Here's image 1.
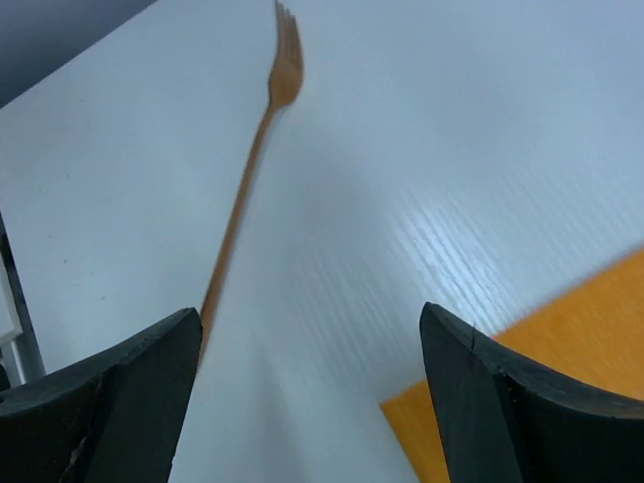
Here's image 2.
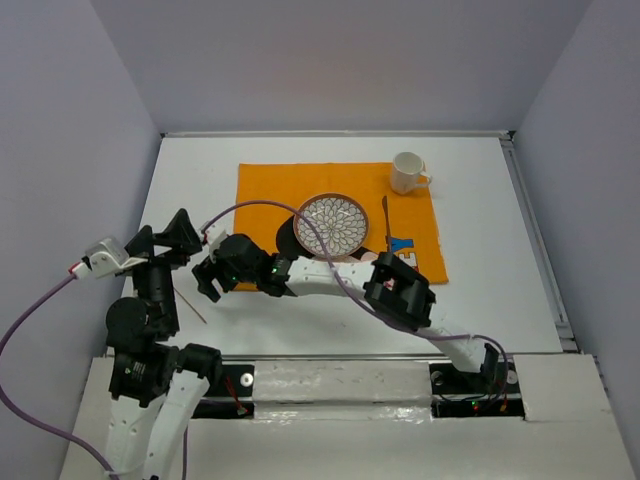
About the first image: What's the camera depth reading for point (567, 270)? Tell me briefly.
Depth: 0.191 m.
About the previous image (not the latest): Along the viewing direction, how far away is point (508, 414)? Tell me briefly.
About 0.078 m.
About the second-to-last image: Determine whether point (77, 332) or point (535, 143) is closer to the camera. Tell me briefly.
Point (535, 143) is closest.
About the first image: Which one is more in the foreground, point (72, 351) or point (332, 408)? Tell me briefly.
point (332, 408)
